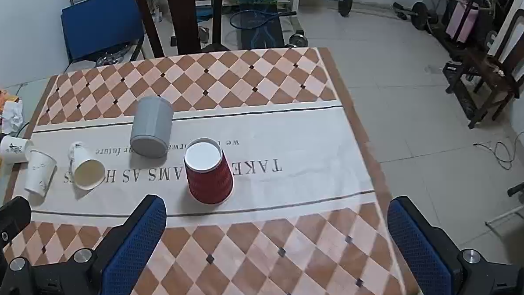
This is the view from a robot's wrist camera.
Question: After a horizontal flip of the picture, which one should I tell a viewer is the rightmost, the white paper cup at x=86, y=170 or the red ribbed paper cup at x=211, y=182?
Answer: the white paper cup

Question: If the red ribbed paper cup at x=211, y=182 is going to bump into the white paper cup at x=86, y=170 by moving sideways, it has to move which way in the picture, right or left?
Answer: left

